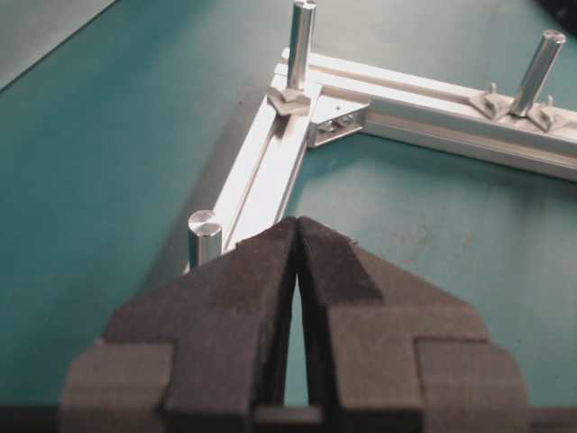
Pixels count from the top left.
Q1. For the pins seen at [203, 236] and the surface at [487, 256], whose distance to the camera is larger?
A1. It would be the surface at [487, 256].

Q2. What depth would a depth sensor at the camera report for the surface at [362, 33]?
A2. 45.2 centimeters.

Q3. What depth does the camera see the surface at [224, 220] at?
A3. The depth is 27.4 centimeters.

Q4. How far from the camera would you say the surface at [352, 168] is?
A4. I'd say 34.5 centimeters.

